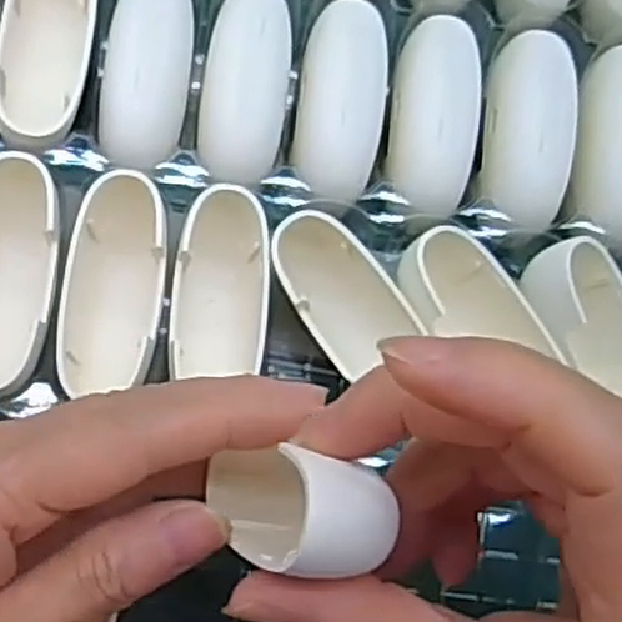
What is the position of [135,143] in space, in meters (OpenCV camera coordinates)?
(-0.054, -0.051, 0.282)

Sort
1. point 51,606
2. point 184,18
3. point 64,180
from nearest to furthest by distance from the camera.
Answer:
point 51,606, point 64,180, point 184,18

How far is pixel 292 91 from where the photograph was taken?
0.304 meters

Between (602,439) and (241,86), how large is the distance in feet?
0.585

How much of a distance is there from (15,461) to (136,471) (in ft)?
0.082

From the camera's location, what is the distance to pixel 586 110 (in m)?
0.307

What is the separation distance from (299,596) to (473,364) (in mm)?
69

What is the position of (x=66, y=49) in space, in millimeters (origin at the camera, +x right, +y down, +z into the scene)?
(-78, -82, 292)

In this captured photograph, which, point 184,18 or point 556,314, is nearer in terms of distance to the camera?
point 556,314

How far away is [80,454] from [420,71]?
0.567 feet

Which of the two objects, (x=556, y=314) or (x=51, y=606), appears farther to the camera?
(x=556, y=314)

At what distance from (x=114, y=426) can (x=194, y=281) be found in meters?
0.109

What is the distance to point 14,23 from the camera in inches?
11.15

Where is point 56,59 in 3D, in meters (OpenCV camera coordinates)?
(-0.081, -0.079, 0.290)

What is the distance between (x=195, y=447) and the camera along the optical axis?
19.1 cm

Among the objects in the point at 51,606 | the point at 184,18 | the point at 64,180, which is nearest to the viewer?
the point at 51,606

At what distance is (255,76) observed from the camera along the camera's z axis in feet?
0.930

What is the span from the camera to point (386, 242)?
28.3 cm

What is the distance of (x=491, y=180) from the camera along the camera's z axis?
29.9 centimetres

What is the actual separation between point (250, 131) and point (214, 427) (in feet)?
0.398

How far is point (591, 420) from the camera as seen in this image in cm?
14.3

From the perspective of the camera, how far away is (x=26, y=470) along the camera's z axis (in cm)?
17.6

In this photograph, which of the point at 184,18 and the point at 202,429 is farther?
the point at 184,18
